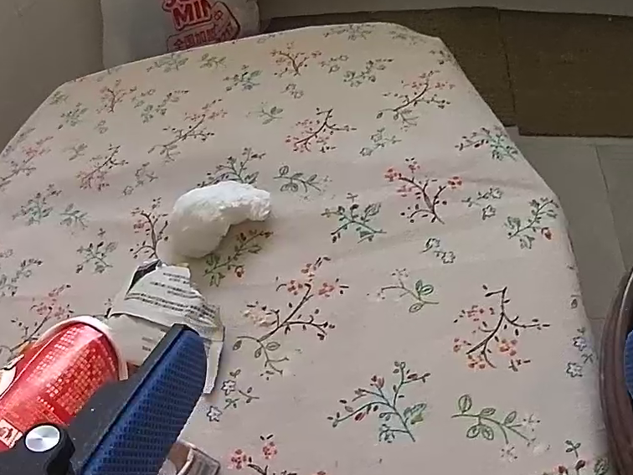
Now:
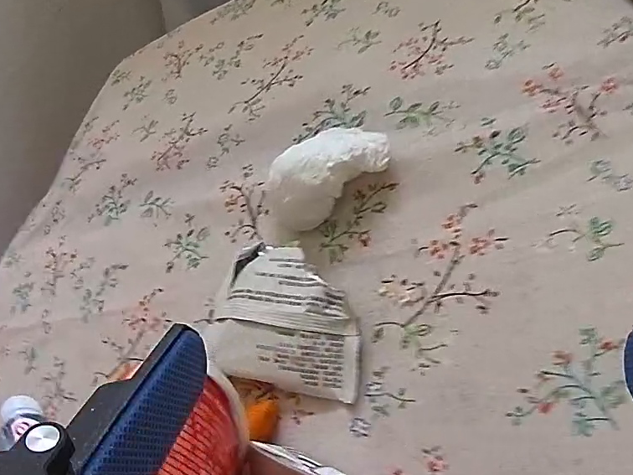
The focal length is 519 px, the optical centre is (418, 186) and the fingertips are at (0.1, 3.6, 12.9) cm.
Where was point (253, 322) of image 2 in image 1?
[142, 319]
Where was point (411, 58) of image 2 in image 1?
[303, 135]
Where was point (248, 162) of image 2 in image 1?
[157, 196]
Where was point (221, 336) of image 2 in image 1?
[115, 327]
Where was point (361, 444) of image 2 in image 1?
[212, 426]
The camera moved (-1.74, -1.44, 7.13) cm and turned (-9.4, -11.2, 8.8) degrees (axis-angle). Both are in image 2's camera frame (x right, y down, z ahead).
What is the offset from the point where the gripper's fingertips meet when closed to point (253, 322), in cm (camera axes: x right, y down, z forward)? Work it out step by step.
In image 1: (142, 319)
Lens distortion: too large to triangulate
Depth ≈ 24.0 cm
Right of the camera ≈ -8.1 cm
Down from the camera ≈ 6.7 cm
From the fingertips = (right, down, depth) − fingertips = (-8.1, 6.7, 24.0) − (0.1, 3.6, 12.9) = (-8.2, 3.1, 11.1) cm
Would closing now pinch that exact spot? no
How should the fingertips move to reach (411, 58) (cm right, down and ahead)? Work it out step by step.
In image 1: (303, 135)
Lens distortion: too large to triangulate
Depth ≈ 33.6 cm
Right of the camera ≈ -0.4 cm
Down from the camera ≈ -8.5 cm
From the fingertips = (right, down, depth) − fingertips = (-0.4, -8.5, 33.6) − (0.1, 3.6, 12.9) = (-0.5, -12.1, 20.7) cm
Would closing now pinch that exact spot? no
